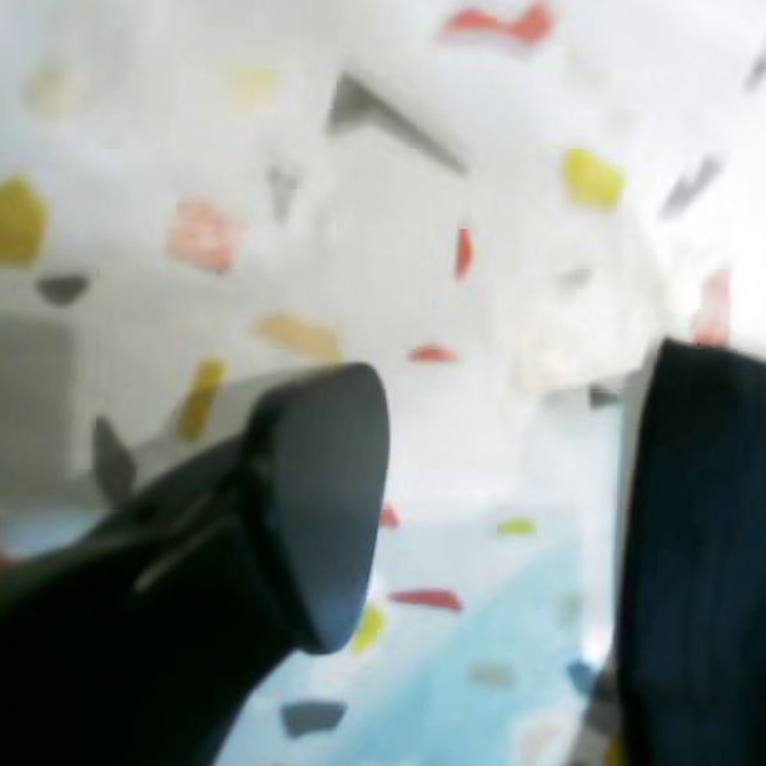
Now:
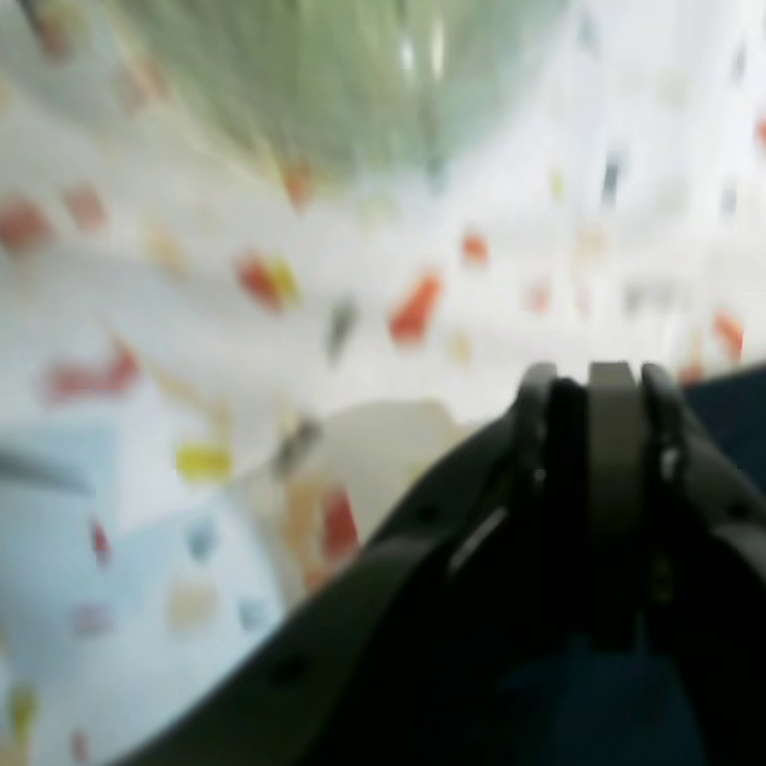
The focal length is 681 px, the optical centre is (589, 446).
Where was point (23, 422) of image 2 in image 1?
[380, 69]
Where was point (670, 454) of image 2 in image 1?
on the gripper
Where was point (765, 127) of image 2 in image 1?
out of view
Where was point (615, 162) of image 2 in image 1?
out of view
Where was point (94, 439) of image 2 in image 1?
[457, 118]
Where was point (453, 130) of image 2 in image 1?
out of view
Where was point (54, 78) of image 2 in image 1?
out of view
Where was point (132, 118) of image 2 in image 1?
out of view
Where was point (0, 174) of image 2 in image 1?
out of view
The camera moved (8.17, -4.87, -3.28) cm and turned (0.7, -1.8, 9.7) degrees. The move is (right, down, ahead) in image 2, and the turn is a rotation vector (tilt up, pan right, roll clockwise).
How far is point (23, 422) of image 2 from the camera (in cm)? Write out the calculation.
In image 1: (380, 69)
Lens distortion: small
Corrected for the turn = (380, 69) rotated by (-0.7, 1.8, -9.7) degrees = (346, 122)
Shift in x = 346 − 23 = 323 px
Pixels from centre = 346 − 589 = -243 px
Depth = (focal length × move right − pixels from centre × move ahead) ÷ shift = (681 × 8.17 − (-243) × (-3.28)) ÷ 323 = (5563.77 − 797.04) ÷ 323 = 4766.73 ÷ 323 = 14.8 cm
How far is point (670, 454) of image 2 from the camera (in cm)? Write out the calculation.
In image 1: it moves with the camera, so can't triangulate
Depth ≈ 9.7 cm
